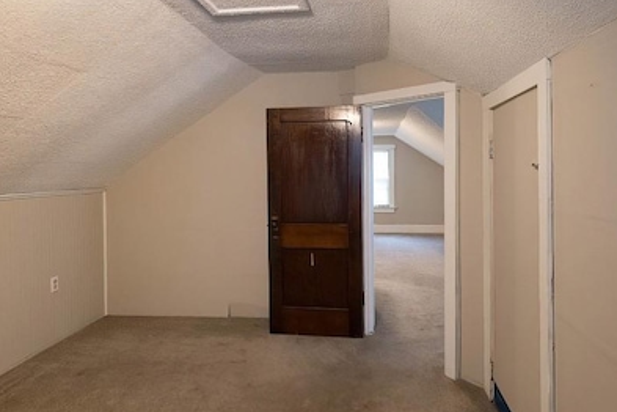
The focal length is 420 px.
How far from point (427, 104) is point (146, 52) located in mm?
4007

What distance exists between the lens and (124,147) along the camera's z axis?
11.2 feet

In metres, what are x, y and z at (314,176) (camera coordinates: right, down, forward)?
(0.06, -0.25, 3.39)

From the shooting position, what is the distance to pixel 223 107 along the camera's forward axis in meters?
3.78

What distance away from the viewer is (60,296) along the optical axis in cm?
351

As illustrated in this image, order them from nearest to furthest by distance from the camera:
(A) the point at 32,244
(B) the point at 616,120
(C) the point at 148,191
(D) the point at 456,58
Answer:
(B) the point at 616,120
(D) the point at 456,58
(A) the point at 32,244
(C) the point at 148,191

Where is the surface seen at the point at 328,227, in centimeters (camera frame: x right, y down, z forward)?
(17, 16, 341)

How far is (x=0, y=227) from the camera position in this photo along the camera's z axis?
9.50ft

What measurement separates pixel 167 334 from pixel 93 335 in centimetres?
58

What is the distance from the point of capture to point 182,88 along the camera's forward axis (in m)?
2.99

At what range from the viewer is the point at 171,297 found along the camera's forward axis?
4018mm

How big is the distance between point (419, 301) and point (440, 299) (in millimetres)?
218

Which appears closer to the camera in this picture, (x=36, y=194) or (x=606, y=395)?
(x=606, y=395)

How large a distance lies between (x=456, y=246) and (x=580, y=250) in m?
1.30

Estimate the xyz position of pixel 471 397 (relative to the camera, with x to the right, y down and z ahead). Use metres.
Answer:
(0.97, 1.11, 2.52)

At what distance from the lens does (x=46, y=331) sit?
336cm

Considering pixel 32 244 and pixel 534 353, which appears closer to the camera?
pixel 534 353

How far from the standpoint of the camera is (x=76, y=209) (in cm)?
365

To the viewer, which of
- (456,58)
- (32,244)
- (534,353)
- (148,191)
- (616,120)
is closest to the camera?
(616,120)

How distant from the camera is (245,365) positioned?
9.84 feet

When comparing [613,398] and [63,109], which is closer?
[613,398]

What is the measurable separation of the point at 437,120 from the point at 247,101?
3.27 m

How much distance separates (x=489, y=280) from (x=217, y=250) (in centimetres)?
234
